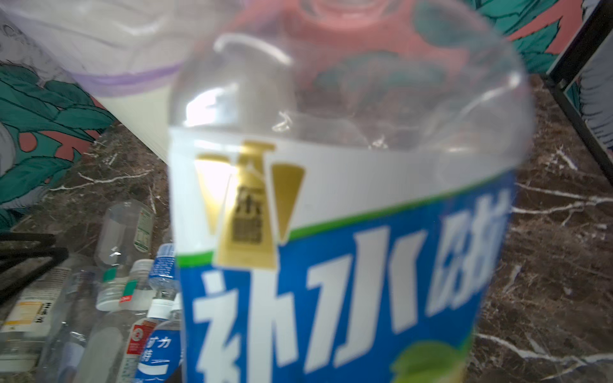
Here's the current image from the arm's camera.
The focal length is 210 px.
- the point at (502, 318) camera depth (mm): 244
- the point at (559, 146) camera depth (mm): 347
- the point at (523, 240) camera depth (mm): 283
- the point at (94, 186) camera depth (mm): 498
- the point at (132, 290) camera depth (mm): 301
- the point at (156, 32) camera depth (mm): 162
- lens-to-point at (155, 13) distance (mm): 155
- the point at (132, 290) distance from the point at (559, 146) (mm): 684
